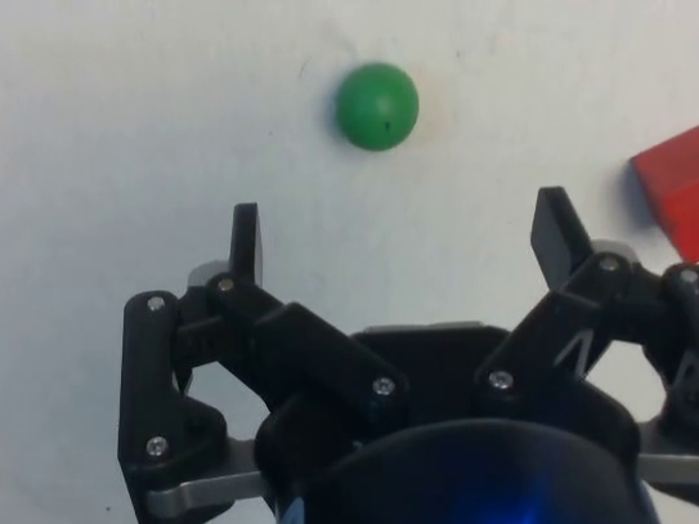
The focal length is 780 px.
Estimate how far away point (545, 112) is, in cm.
42.6
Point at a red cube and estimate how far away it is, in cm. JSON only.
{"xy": [680, 195], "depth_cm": 39.9}
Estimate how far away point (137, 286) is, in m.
0.506
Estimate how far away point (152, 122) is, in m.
0.442
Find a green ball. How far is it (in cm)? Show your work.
Location: (376, 106)
Edges: (376, 62), (376, 151)
Size in pixels = 151 − 62 = 89 px
Actual size ≈ 4.3 cm
Depth = focal length × actual size / size in pixels = 780 × 4.3 / 89 = 37.7 cm
